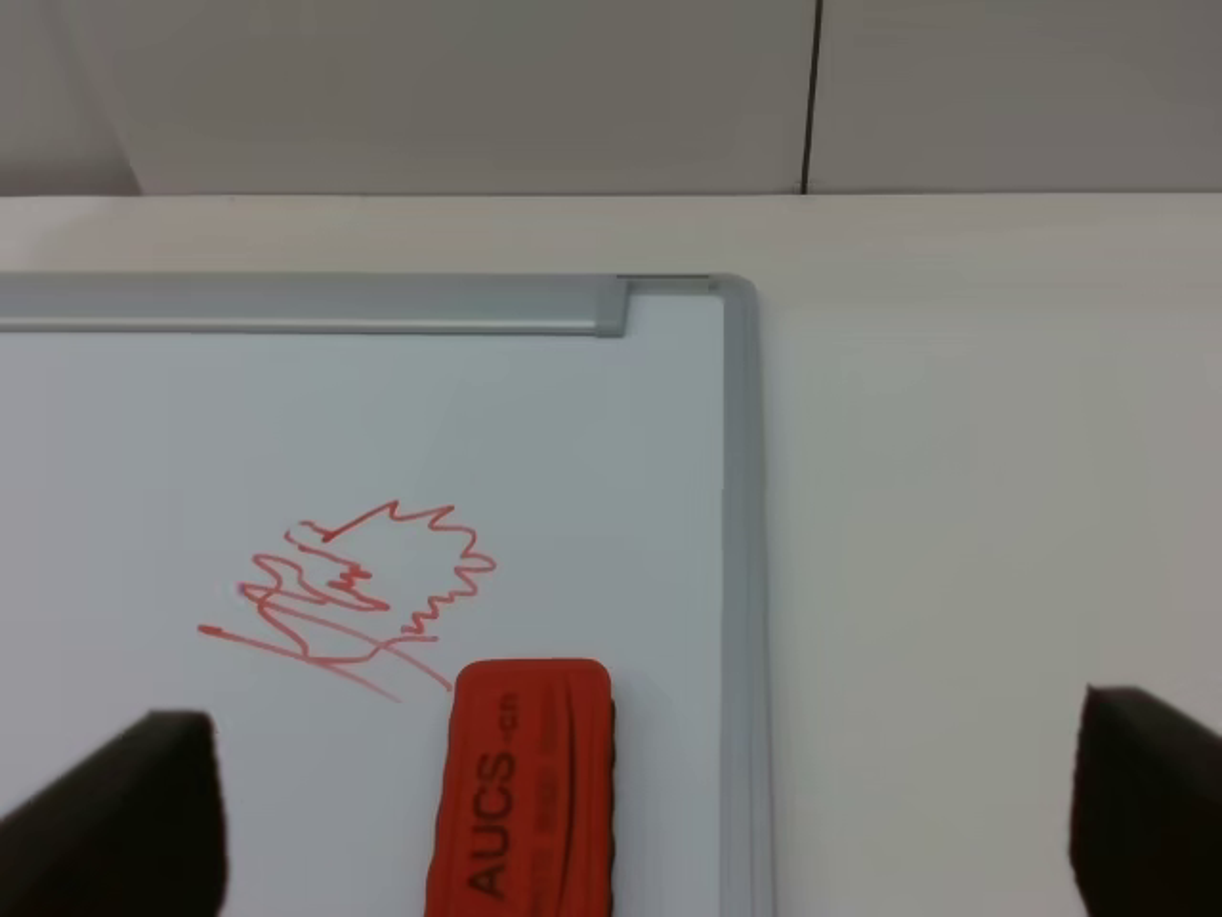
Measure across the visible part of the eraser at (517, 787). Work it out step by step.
Real span ≈ 5.5 cm
Edge pixels: (443, 787), (613, 787)
Span in pixels = 613 − 443 = 170 px
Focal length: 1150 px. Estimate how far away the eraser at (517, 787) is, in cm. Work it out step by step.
Depth = focal length × real span ÷ span in pixels = 1150 × 5.5 ÷ 170 = 37.2 cm
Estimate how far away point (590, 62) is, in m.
0.609
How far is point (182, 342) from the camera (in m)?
0.581
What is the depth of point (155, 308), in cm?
59.9
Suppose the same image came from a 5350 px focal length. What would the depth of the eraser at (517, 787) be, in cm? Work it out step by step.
Depth = focal length × real span ÷ span in pixels = 5350 × 5.5 ÷ 170 = 173.1 cm
